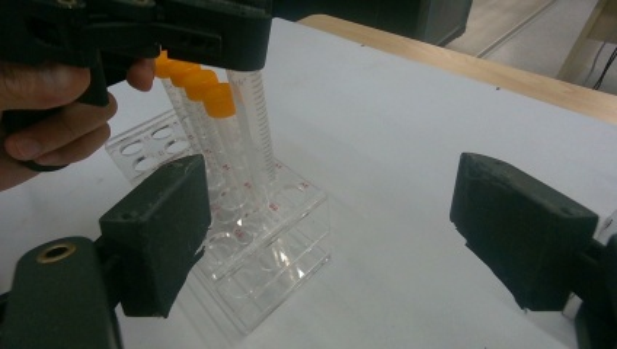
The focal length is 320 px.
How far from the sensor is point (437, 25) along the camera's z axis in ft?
5.087

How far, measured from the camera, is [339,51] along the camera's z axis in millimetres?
464

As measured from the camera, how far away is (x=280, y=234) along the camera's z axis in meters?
0.168

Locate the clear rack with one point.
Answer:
(248, 240)

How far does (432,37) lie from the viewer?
1.577 metres

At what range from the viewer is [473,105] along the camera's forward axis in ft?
1.154

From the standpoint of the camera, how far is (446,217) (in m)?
0.251

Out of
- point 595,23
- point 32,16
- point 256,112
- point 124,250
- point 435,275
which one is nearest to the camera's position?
point 124,250

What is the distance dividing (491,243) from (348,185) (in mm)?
205

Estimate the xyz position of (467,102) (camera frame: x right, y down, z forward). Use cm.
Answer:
(18.1, -8.1, 35.7)

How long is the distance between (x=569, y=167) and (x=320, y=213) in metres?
0.225

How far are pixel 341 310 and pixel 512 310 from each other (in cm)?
10.8

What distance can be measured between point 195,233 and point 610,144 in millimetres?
379

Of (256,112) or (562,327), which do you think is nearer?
(256,112)

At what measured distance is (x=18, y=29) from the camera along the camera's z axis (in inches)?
3.73

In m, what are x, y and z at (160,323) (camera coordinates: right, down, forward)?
(-0.097, 0.099, 0.208)

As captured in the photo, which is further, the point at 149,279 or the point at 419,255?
the point at 419,255

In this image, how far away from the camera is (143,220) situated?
6.4 cm
